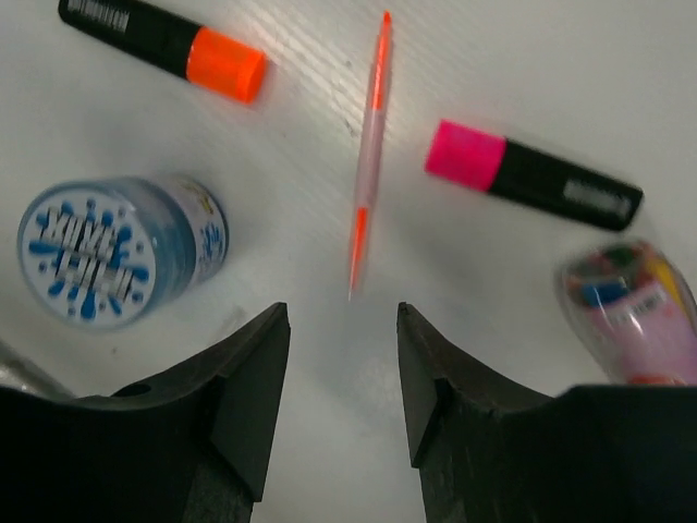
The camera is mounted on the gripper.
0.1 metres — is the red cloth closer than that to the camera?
no red cloth visible

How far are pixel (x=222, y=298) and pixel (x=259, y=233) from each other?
0.045 metres

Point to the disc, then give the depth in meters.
(x=114, y=251), 0.171 metres

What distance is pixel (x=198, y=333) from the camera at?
0.252 metres

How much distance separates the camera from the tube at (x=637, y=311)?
0.181 metres

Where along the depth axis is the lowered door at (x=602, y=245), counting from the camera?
not in this picture

